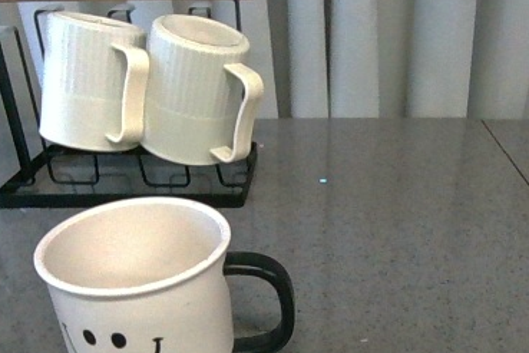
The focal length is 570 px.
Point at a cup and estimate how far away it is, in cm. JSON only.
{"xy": [135, 269], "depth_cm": 33.5}
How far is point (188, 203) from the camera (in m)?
0.318
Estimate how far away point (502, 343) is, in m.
0.341
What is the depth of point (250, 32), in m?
0.670
